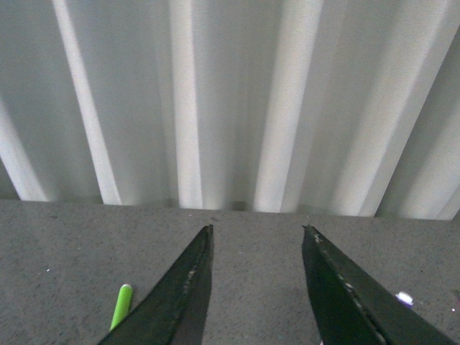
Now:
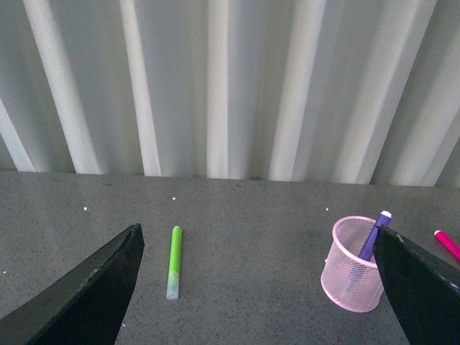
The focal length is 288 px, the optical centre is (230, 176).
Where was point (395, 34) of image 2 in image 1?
[417, 34]
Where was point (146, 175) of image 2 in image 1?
[104, 203]
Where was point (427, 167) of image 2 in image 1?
[446, 199]
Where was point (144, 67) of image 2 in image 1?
[85, 75]
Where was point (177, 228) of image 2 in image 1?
[125, 287]
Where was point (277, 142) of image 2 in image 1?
[263, 167]
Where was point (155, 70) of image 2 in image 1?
[102, 78]
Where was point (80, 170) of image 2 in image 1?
[23, 197]
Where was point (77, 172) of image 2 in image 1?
[21, 199]
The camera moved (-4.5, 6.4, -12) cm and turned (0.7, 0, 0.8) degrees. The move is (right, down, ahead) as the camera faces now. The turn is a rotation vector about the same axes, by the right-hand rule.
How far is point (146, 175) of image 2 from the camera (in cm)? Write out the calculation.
In image 1: (104, 203)
Lens distortion: small
Corrected for the turn = (104, 203) rotated by (-0.7, 0, -0.8) degrees = (104, 208)
Disparity in x = 104 − 146 = -42 px
Pixels from centre = 104 − 230 = -126 px
Depth = (focal length × move right − pixels from centre × move ahead) ÷ disparity = (288 × (-4.5) − (-126) × (-12)) ÷ (-42) = (-1296 − 1512) ÷ (-42) = -2808 ÷ (-42) = 66.9 cm
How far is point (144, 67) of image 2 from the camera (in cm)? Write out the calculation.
In image 1: (85, 75)
Lens distortion: small
Corrected for the turn = (85, 75) rotated by (-0.7, 0, -0.8) degrees = (84, 81)
Disparity in x = 84 − 144 = -60 px
Pixels from centre = 84 − 230 = -146 px
Depth = (focal length × move right − pixels from centre × move ahead) ÷ disparity = (288 × (-4.5) − (-146) × (-12)) ÷ (-60) = (-1296 − 1752) ÷ (-60) = -3048 ÷ (-60) = 50.8 cm
